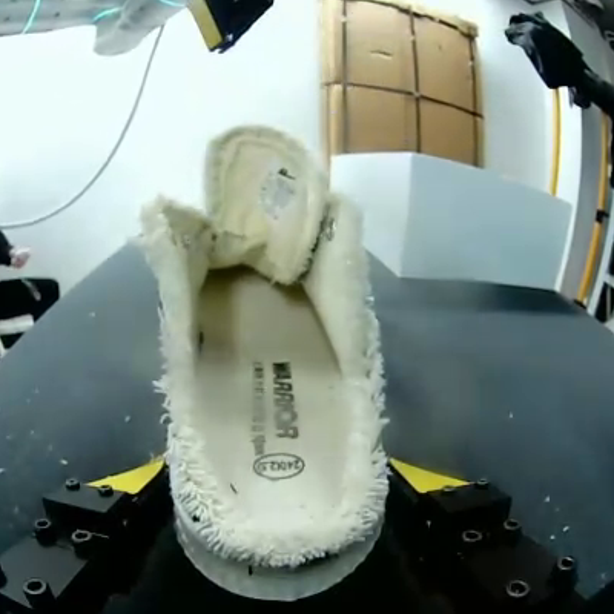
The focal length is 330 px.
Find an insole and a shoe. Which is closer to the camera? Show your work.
Insole: at (260, 456), depth ≈ 11.1 cm
Shoe: at (250, 528), depth ≈ 7.0 cm
Comparison: 7.0 < 11.1
Answer: shoe
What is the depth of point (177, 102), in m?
1.098
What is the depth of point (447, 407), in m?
0.164
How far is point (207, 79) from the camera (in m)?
1.053
